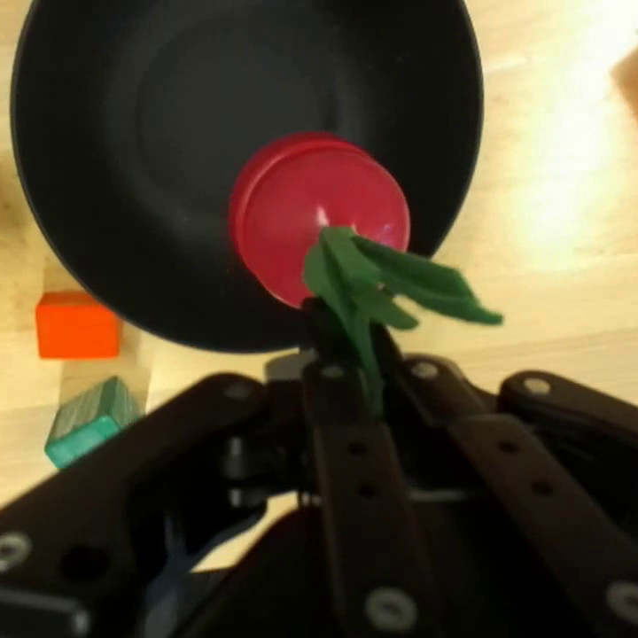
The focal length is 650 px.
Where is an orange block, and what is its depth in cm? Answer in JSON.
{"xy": [78, 324], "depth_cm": 30.5}
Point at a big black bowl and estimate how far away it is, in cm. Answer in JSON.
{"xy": [165, 85], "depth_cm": 28.3}
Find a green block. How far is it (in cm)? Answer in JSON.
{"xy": [102, 410], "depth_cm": 30.5}
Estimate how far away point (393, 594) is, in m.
0.07
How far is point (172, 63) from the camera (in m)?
0.28
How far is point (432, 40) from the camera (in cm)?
24.2
